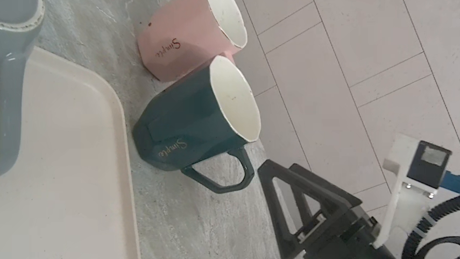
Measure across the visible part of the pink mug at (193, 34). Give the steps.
Actual span ≈ 13.0 cm
Opposite edges: (146, 67), (237, 4)
Span in the image = √((237 − 146)² + (67 − 4)²) = 111 px
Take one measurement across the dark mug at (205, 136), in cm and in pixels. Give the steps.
Actual span ≈ 11.6 cm
Opposite edges: (158, 167), (256, 105)
Span in the image = √((256 − 158)² + (167 − 105)²) = 116 px
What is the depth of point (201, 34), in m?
0.380
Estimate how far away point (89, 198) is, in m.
0.299
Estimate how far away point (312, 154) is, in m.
0.704
